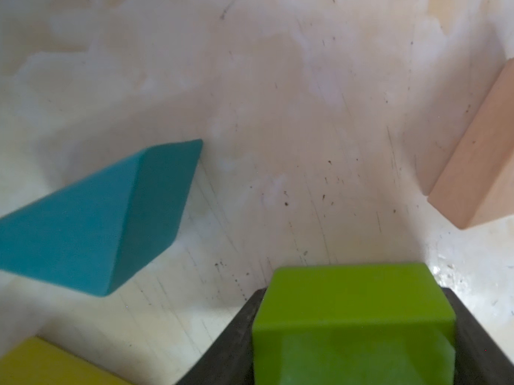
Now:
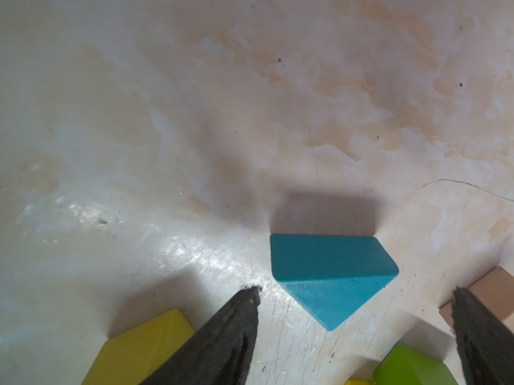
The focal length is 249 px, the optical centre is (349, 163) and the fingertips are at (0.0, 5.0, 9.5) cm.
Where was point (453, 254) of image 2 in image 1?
[380, 93]
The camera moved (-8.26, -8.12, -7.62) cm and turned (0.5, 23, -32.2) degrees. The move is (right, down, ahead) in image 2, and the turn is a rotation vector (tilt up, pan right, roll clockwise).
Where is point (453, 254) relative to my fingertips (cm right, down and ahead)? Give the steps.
In image 1: (380, 93)
Lens distortion: small
With the camera's turn undone = (380, 93) rotated by (-0.5, -23, 32.2) degrees = (316, 95)
Parallax in y = 95 - 254 = -159 px
Pixels from centre = 95 - 163 = -68 px
Depth = (focal length * move down - pixels from centre * move ahead) / parallax = (249 * (-8.12) - (-68) * (-7.62)) / (-159) = (-2021.88 - 518.16) / (-159) = -2540.04 / (-159) = 16.0 cm
Right of the camera ≈ 6.7 cm
Down from the camera ≈ 5.5 cm
From the fingertips = (right, down, depth) - fingertips = (6.7, 5.5, 16.0) - (0.0, 5.0, 9.5) = (6.7, 0.5, 6.5) cm
Between the fingers? no
